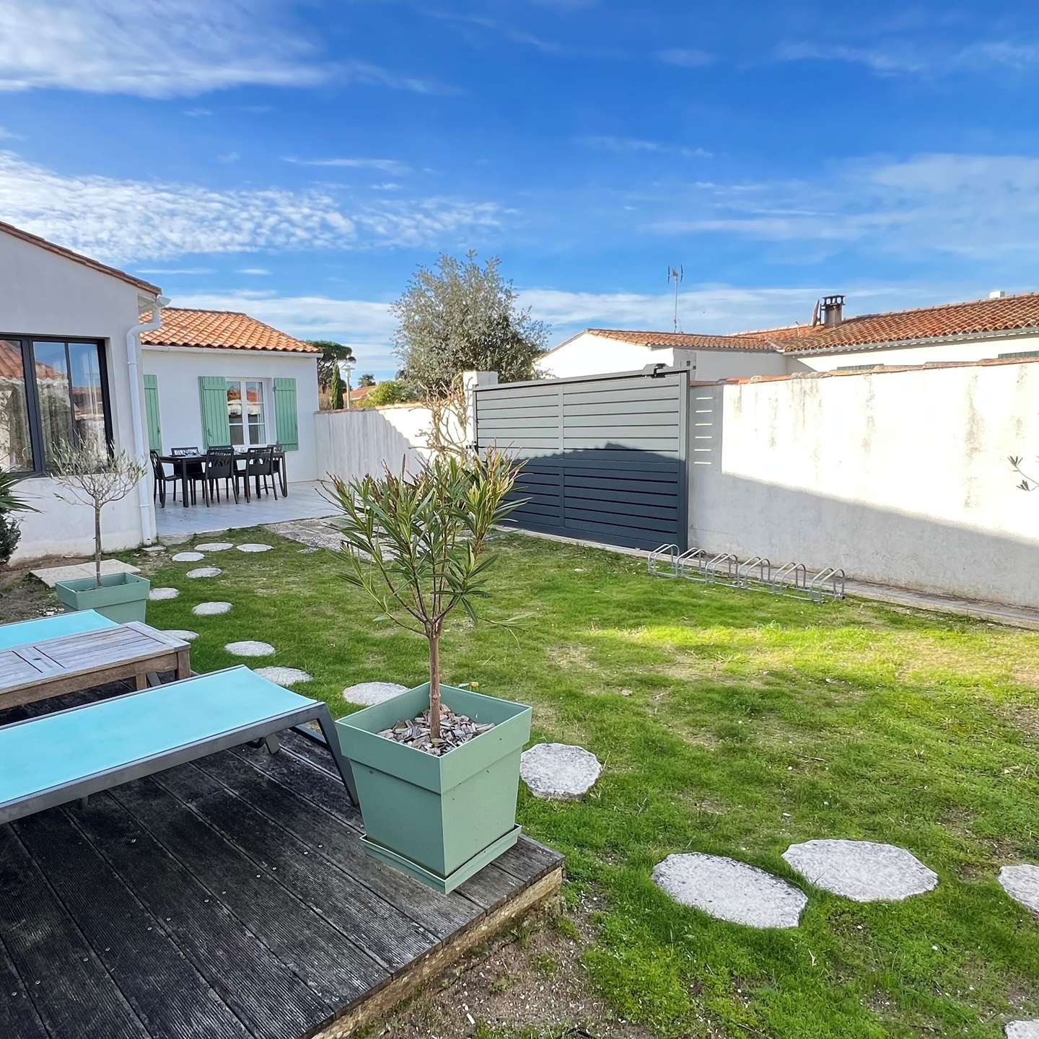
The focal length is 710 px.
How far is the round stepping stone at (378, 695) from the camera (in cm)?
398.2
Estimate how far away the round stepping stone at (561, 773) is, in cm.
310.4
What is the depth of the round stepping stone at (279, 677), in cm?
427.7
